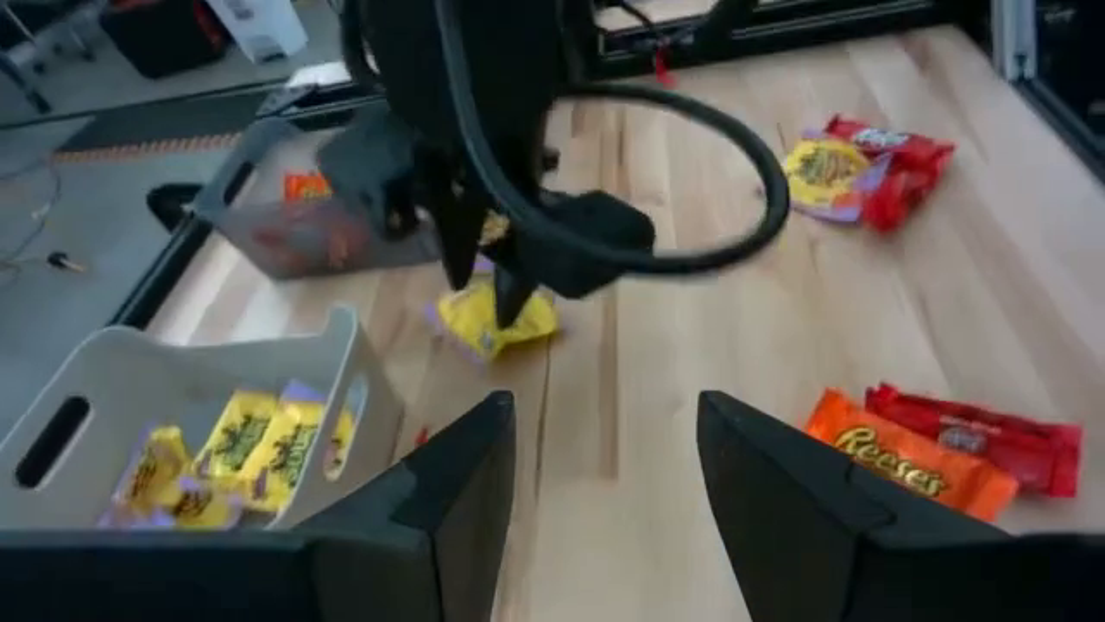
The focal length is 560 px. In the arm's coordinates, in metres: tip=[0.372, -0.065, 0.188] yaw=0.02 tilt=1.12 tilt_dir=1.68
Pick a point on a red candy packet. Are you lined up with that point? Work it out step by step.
Red candy packet: at (1033, 450)
Going straight down, the gripper lands: below the image
Error right in the image ≈ 0.179 m
Error up in the image ≈ 0.068 m
Image right, in the arm's axes = (cos(yaw), sin(yaw)) = (cos(0.02), sin(0.02)) = (1.000, 0.020)
Image up, in the arm's axes = (-sin(yaw), cos(yaw)) = (-0.020, 1.000)
Move = error right · image right + error up · image up = 0.179 · (1.000, 0.020) + 0.068 · (-0.020, 1.000) = (0.178, 0.072) m
Target = tip + move = (0.372, -0.065) + (0.178, 0.072) = (0.550, 0.007) m
Length of the move = √(0.178² + 0.072²) = 0.192 m
Lined up (within 0.02 m)? 0.192 ≥ 0.02, so no
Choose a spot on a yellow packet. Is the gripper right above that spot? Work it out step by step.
Yellow packet: at (251, 408)
Going straight down, the gripper lands: below the image
Error right in the image ≈ -0.236 m
Error up in the image ≈ 0.139 m
Image right, in the arm's axes = (cos(yaw), sin(yaw)) = (cos(0.02), sin(0.02)) = (1.000, 0.020)
Image up, in the arm's axes = (-sin(yaw), cos(yaw)) = (-0.020, 1.000)
Move = error right · image right + error up · image up = -0.236 · (1.000, 0.020) + 0.139 · (-0.020, 1.000) = (-0.239, 0.134) m
Target = tip + move = (0.372, -0.065) + (-0.239, 0.134) = (0.133, 0.069) m
Length of the move = √((-0.239)² + 0.134²) = 0.274 m
Lined up (within 0.02 m)? 0.274 ≥ 0.02, so no
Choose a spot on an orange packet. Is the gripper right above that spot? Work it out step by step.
Orange packet: at (953, 477)
Going straight down, the gripper lands: below the image
Error right in the image ≈ 0.137 m
Error up in the image ≈ 0.055 m
Image right, in the arm's axes = (cos(yaw), sin(yaw)) = (cos(0.02), sin(0.02)) = (1.000, 0.020)
Image up, in the arm's axes = (-sin(yaw), cos(yaw)) = (-0.020, 1.000)
Move = error right · image right + error up · image up = 0.137 · (1.000, 0.020) + 0.055 · (-0.020, 1.000) = (0.136, 0.058) m
Target = tip + move = (0.372, -0.065) + (0.136, 0.058) = (0.508, -0.007) m
Length of the move = √(0.136² + 0.058²) = 0.148 m
Lined up (within 0.02 m)? 0.148 ≥ 0.02, so no
